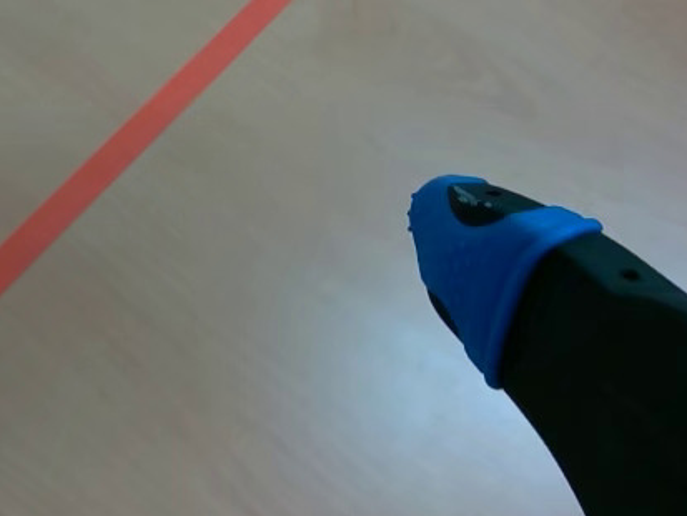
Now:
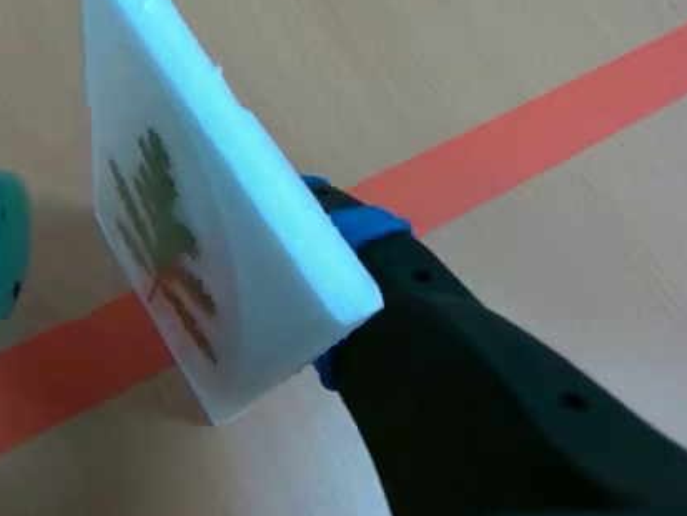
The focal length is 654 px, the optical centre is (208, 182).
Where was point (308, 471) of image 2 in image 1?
[118, 273]
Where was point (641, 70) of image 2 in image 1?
[239, 36]
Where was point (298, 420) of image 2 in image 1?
[108, 255]
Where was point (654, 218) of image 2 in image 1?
[256, 106]
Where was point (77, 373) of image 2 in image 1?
[6, 275]
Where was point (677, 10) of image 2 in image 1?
out of view
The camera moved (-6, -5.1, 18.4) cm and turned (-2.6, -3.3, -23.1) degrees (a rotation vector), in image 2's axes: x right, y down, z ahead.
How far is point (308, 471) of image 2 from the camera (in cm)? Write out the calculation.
In image 1: (118, 273)
Lens distortion: small
Corrected for the turn = (118, 273) rotated by (2.6, 3.3, 23.1) degrees = (133, 209)
Disparity in y = 209 - 471 = -262 px
Pixels from centre = 209 - 182 = 27 px
Depth = (focal length × move down - pixels from centre × move ahead) / disparity = (654 × (-5.1) - 27 × 18.4) / (-262) = (-3335.4 - 496.8) / (-262) = -3832.2 / (-262) = 14.6 cm
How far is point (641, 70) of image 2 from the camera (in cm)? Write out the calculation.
In image 1: (239, 36)
Lens distortion: too large to triangulate
Depth ≈ 20.4 cm
